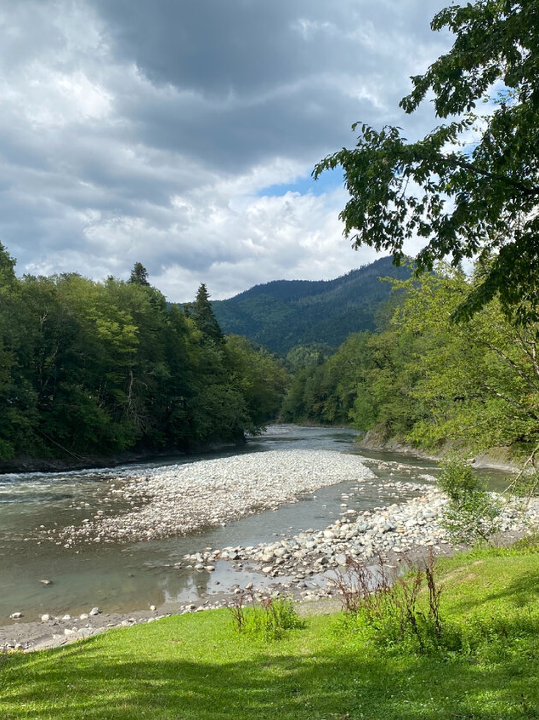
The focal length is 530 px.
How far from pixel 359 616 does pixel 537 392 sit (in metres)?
6.87

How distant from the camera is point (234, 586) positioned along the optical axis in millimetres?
15602

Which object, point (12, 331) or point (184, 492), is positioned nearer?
point (184, 492)

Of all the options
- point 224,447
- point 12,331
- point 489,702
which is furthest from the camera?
point 224,447

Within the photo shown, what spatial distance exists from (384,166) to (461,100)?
6.46 ft

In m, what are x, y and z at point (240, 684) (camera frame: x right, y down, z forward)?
(-0.44, 4.86, 7.67)

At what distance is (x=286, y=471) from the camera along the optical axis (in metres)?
38.1

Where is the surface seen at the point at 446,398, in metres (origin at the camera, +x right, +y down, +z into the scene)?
(5.32, 1.20, 16.13)

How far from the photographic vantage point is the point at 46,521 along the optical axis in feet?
78.0

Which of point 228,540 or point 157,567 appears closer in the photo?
point 157,567

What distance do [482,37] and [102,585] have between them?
16.2 meters

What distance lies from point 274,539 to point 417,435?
310 inches

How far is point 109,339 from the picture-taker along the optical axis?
178 feet

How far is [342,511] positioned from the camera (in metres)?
25.3

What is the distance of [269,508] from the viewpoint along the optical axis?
26355 millimetres

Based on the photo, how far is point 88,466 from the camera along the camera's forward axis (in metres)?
47.6

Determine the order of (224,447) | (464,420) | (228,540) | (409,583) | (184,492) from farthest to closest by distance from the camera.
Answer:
(224,447) → (184,492) → (228,540) → (464,420) → (409,583)

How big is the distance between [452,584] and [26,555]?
14.7 meters

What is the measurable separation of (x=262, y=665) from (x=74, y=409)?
4478 centimetres

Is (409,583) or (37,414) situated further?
(37,414)

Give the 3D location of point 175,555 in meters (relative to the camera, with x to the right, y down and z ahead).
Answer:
(-3.44, 7.13, 18.81)

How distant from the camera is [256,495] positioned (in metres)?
29.3

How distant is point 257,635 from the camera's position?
10230mm
